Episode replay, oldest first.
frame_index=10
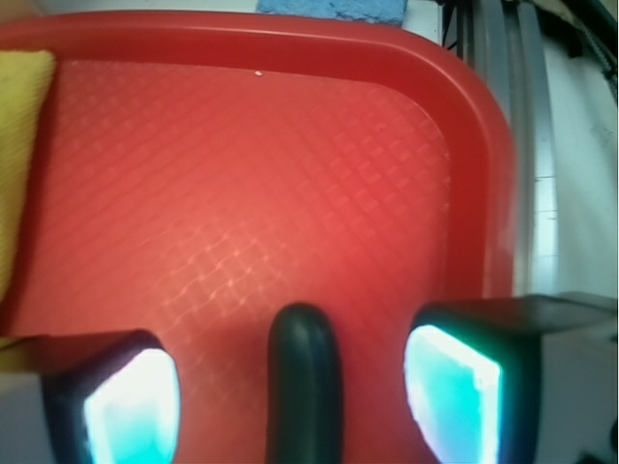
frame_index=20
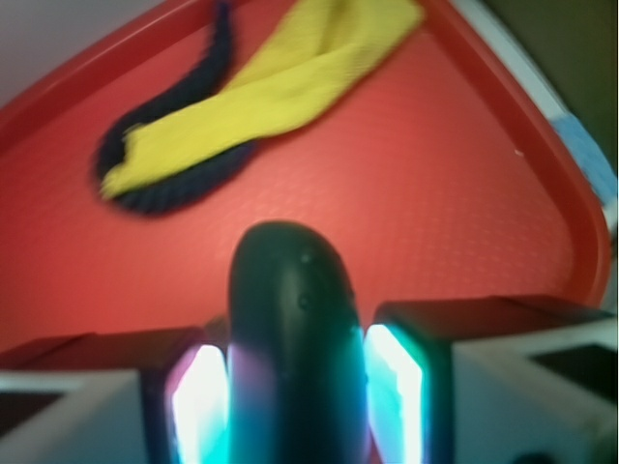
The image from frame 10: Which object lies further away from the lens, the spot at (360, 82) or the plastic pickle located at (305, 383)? the spot at (360, 82)
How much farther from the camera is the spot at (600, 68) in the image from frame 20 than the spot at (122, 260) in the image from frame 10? 5 cm
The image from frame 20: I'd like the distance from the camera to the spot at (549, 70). roughly 21 cm
